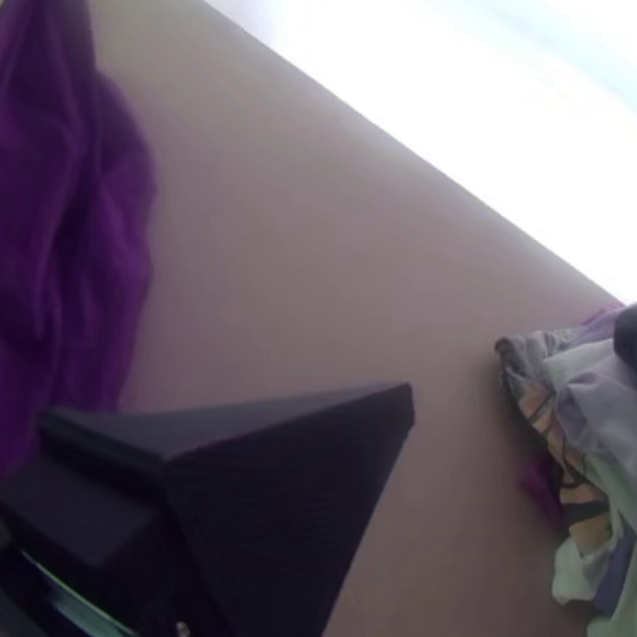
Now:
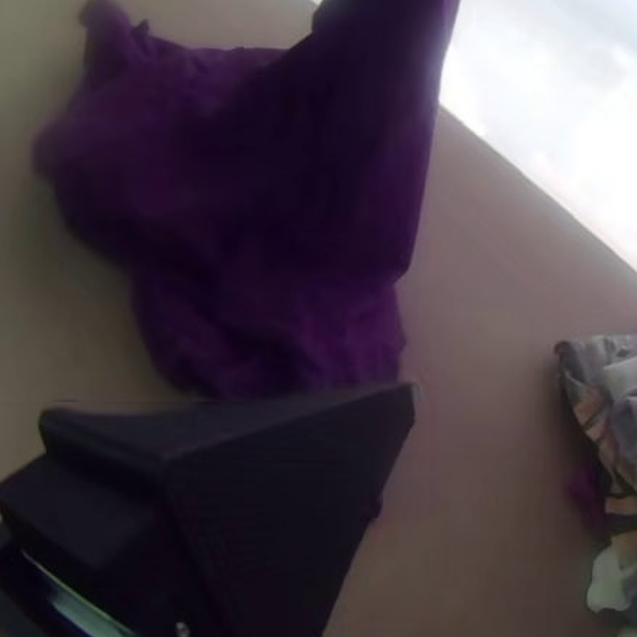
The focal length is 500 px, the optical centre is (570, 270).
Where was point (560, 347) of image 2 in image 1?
[501, 345]
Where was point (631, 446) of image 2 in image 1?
[577, 434]
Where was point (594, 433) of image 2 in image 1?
[540, 425]
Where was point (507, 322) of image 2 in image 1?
[446, 324]
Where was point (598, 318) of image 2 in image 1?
[538, 315]
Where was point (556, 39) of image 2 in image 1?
[483, 47]
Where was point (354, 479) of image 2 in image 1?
on the gripper
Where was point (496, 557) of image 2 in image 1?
[455, 555]
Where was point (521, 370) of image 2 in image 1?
[464, 369]
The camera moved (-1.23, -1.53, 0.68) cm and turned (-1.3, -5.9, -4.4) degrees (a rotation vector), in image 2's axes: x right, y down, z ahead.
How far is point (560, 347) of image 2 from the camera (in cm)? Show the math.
In image 1: (501, 345)
Lens distortion: small
With the camera's turn undone = (501, 345) rotated by (1.3, 5.9, 4.4) degrees = (548, 329)
Parallax in y = 329 - 347 = -18 px
Pixels from centre = 329 - 270 = 59 px
Depth = (focal length × move down - pixels from centre × move ahead) / parallax = (500 × (-1.53) - 59 × 0.68) / (-18) = (-765 - 40.12) / (-18) = -805.12 / (-18) = 44.7 cm
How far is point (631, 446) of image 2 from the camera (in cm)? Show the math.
In image 1: (577, 434)
Lens distortion: too large to triangulate
Estimated depth ≈ 35.6 cm
